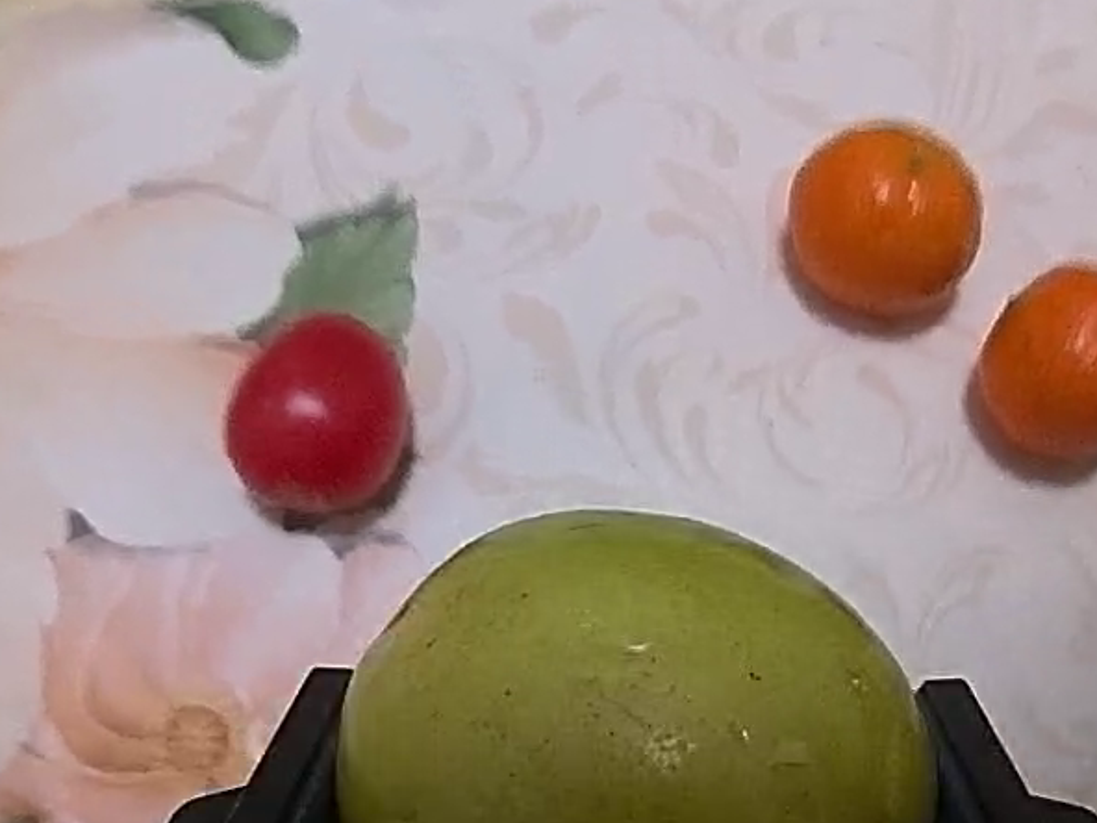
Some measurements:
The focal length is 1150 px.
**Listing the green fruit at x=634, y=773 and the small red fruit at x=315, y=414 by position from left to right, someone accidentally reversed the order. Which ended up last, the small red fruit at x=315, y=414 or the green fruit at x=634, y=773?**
the small red fruit

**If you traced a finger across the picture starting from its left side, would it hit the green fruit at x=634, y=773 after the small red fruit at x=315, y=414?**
yes

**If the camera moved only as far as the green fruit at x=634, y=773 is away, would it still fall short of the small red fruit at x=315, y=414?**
yes

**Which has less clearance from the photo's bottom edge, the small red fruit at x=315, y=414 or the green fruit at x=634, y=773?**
the green fruit

